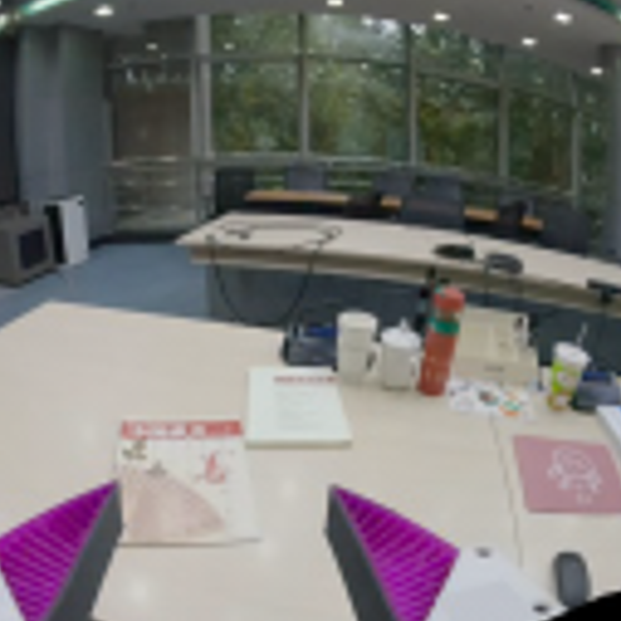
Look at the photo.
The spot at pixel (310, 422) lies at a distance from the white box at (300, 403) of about 0.06 metres.
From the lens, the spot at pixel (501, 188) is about 5.22 metres away.
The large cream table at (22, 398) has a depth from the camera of 0.74 metres.
